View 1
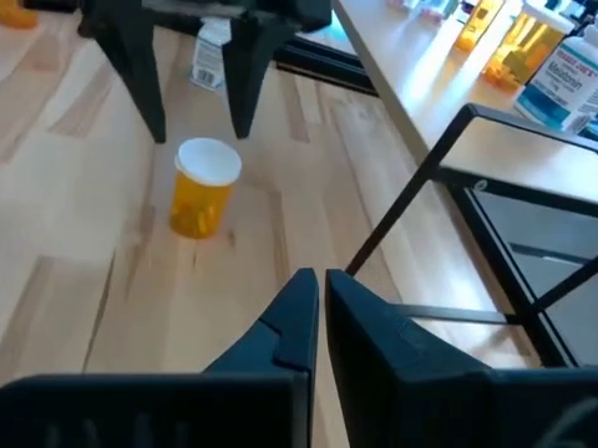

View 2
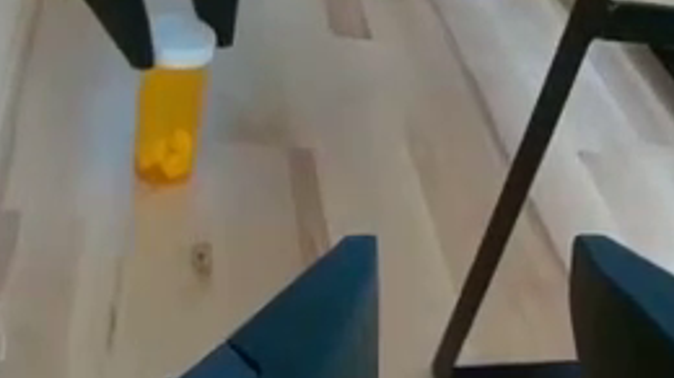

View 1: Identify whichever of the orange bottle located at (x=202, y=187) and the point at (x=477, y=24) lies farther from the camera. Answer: The point at (x=477, y=24).
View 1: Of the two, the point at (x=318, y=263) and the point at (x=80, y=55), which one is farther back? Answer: The point at (x=80, y=55).
